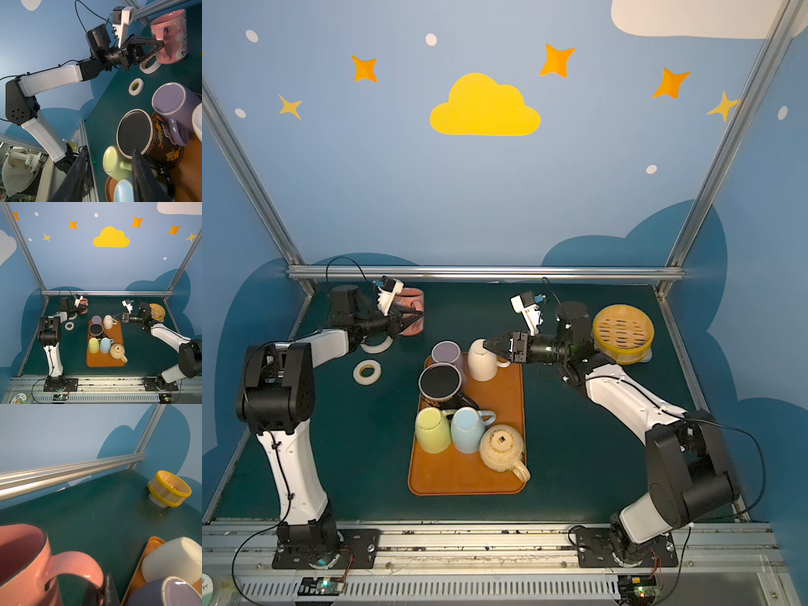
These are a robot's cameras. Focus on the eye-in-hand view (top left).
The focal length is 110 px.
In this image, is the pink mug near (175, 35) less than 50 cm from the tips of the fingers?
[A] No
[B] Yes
B
